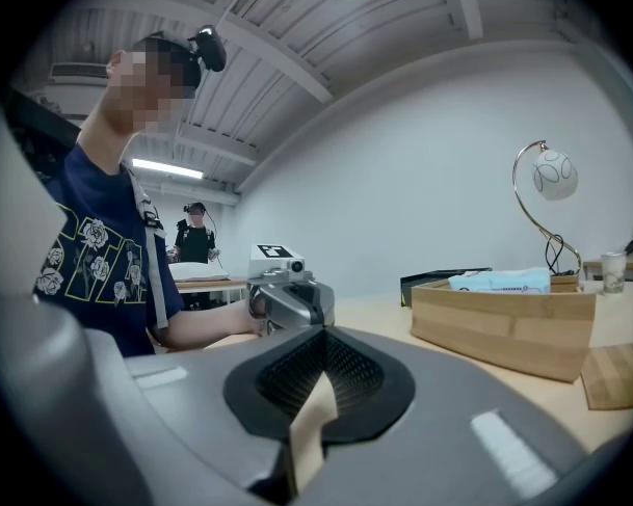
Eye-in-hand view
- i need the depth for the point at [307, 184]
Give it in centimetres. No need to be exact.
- approx. 176 cm
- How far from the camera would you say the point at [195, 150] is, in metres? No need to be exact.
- approx. 2.36 m
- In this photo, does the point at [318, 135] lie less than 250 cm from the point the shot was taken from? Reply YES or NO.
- YES
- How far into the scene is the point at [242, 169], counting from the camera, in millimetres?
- approx. 3253 mm
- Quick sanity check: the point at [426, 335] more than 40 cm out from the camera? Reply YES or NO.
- NO
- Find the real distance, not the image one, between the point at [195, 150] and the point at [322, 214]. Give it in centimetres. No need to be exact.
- approx. 308 cm
